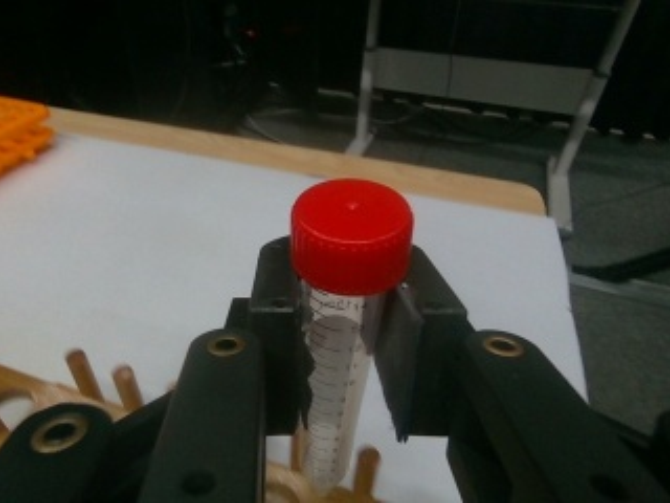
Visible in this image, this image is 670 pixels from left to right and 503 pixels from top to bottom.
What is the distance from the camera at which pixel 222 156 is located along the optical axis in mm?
559

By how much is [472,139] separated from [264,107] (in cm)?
94.9

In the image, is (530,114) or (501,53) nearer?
(501,53)

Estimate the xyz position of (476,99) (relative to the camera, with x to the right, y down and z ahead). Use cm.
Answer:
(50.9, -55.2, 170.2)

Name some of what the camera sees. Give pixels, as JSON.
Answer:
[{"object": "red cap", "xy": [348, 235]}]

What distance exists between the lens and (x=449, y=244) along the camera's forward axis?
0.42 meters

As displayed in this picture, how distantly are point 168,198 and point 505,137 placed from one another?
1.84 metres

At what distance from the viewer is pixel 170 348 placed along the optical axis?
12.17 inches

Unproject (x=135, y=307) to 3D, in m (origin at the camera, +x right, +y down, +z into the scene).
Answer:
(-0.153, 0.043, 0.336)

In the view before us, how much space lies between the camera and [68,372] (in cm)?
28.7

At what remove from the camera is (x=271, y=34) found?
2.00 metres

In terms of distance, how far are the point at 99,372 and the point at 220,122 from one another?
66.88 inches

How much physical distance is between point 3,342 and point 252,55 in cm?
197.2

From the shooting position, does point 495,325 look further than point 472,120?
No

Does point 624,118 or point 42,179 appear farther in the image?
point 624,118

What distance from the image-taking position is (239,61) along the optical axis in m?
1.91

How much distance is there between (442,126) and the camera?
80.58 inches

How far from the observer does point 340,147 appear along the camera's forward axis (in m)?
1.88
